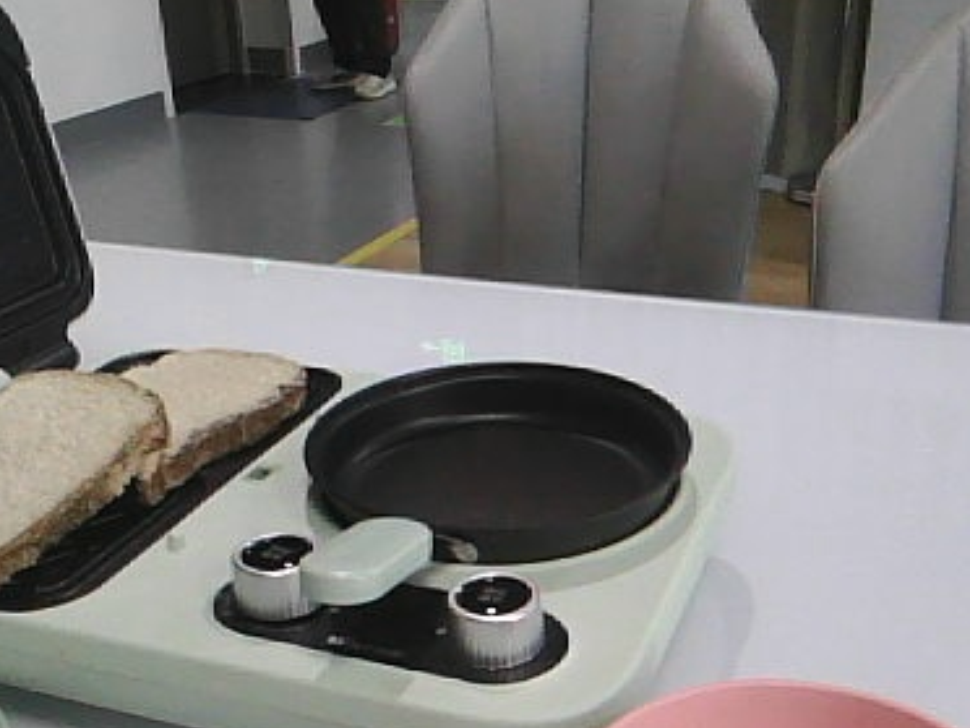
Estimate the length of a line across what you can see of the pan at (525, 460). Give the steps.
Actual size ≈ 15.7 cm
Edges: (306, 463), (684, 463)
Apparent size = 684 - 306 = 378 px
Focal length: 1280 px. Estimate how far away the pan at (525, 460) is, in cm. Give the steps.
Distance from the camera = focal length · actual size / apparent size = 1280 · 15.7 / 378 = 53.2 cm
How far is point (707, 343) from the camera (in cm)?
85.0
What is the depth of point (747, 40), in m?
1.64
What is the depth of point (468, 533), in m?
0.48
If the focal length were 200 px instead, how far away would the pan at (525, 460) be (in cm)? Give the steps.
Distance from the camera = focal length · actual size / apparent size = 200 · 15.7 / 378 = 8.3 cm
